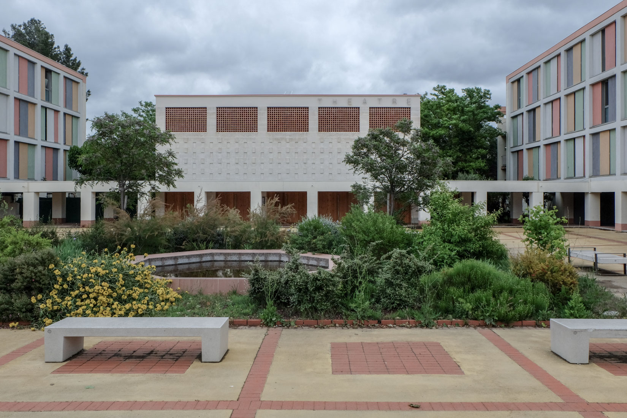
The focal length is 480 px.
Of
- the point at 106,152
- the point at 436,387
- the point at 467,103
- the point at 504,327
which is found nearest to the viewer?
the point at 436,387

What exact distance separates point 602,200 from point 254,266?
108 ft

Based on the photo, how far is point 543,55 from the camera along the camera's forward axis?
3712cm

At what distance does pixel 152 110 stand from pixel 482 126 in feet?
100

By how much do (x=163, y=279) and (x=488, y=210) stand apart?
125 feet

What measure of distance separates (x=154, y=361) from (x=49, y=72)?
41.0 m

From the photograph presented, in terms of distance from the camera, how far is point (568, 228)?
1139 inches

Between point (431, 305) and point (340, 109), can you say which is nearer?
point (431, 305)

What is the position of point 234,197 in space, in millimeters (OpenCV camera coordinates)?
(-5807, -854, 35688)

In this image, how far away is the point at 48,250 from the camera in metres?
7.95

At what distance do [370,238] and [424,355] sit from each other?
545 cm

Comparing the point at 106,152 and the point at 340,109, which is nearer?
the point at 106,152

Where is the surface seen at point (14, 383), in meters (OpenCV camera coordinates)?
(-3.11, 1.82, 5.04)

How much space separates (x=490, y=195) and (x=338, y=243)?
31.9 metres

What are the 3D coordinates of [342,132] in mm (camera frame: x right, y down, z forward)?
(2161, -5619, 35562)

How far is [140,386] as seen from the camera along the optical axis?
498 cm

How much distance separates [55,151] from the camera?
40.7m

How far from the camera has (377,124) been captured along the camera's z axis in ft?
116

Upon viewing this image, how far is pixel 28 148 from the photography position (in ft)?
121

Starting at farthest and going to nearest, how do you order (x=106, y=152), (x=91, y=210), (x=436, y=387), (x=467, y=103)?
(x=467, y=103), (x=91, y=210), (x=106, y=152), (x=436, y=387)

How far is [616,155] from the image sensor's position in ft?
97.0

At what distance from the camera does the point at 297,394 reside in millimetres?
4773

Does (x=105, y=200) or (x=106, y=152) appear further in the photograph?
(x=106, y=152)
